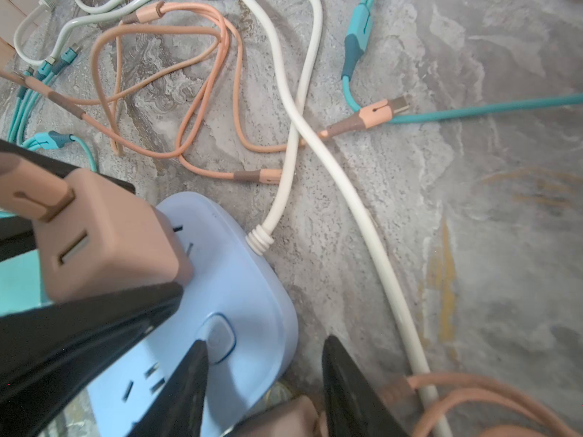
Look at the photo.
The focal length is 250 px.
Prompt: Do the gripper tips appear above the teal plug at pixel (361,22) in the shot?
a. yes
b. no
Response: b

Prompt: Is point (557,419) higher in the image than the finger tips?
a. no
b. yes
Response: a

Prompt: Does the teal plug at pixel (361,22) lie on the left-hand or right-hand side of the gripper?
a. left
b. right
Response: b

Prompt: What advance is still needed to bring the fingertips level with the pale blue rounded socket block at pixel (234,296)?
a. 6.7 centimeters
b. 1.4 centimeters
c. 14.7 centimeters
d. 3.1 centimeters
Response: b

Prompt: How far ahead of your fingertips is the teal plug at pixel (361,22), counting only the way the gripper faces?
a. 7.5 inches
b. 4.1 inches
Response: b

